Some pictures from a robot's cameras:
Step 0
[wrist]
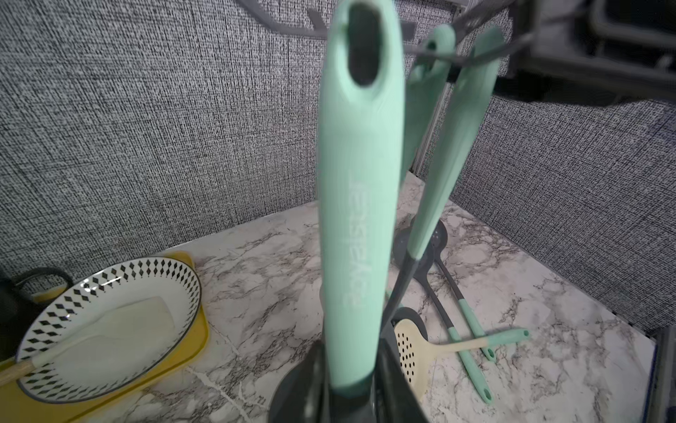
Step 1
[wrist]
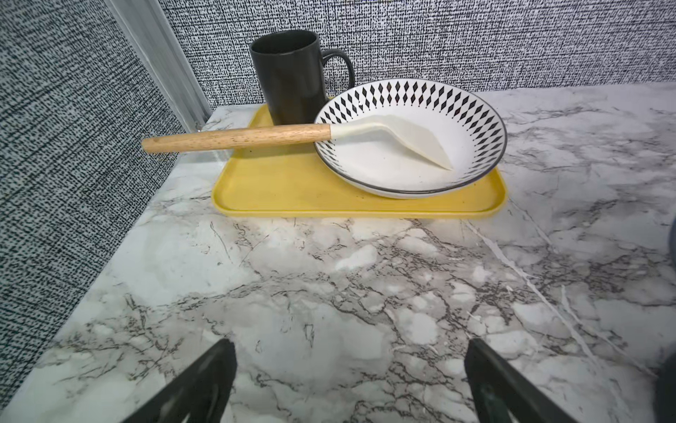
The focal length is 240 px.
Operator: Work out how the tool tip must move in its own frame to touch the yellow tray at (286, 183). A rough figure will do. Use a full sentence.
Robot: Relative to the jaws and in their own frame, the yellow tray at (286, 183) is 65 mm left, 0 mm up and 184 mm forward.
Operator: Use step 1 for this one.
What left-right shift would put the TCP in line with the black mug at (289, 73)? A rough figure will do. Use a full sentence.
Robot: Lining my fingers up with the black mug at (289, 73) takes a sideways move of 60 mm left.
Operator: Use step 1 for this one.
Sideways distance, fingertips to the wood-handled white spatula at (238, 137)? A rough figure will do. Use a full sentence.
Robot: To be in line with the wood-handled white spatula at (238, 137), the fingertips should slide 113 mm left.
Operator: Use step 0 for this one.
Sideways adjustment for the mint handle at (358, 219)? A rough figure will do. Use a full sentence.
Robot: Measured sideways from the fingers, the position of the mint handle at (358, 219) is 3 mm right.
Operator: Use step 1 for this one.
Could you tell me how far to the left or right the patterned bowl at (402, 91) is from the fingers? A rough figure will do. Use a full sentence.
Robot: The side-to-side move that centers the gripper on the patterned bowl at (402, 91) is 77 mm right.
